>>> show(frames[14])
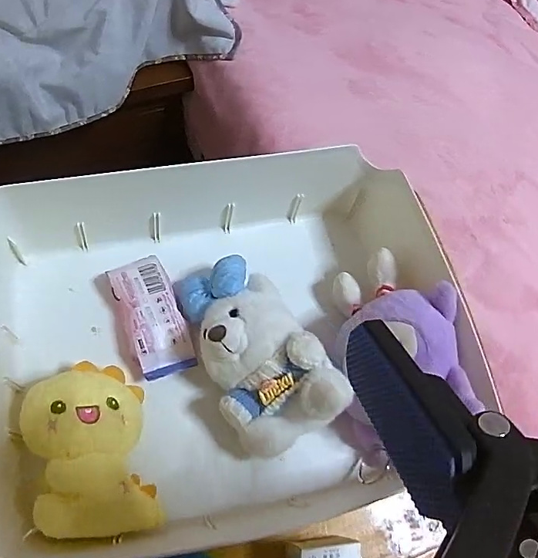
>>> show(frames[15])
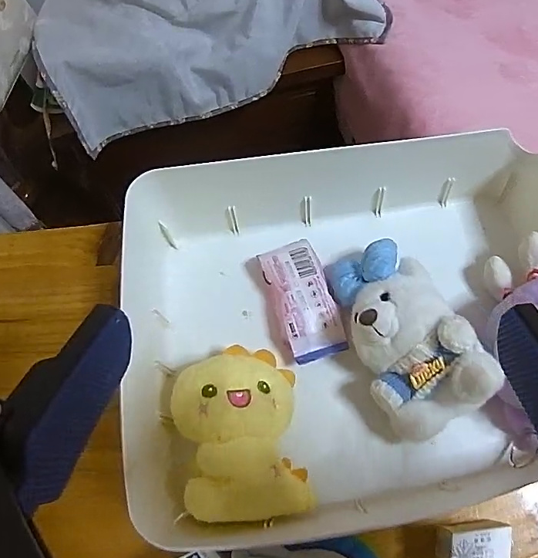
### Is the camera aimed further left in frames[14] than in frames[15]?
no

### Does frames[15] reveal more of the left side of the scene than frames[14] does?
yes

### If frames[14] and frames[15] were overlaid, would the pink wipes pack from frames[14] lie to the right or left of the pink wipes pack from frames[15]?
left

